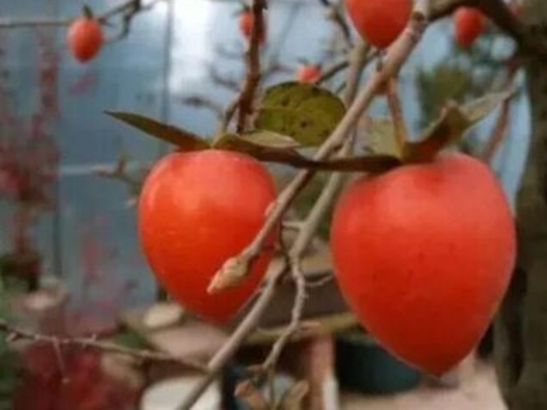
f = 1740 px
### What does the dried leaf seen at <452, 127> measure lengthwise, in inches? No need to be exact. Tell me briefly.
Somewhere around 1 inch.

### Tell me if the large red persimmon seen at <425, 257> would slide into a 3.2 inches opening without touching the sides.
yes

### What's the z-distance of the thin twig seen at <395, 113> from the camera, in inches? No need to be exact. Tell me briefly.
Maybe 14 inches.

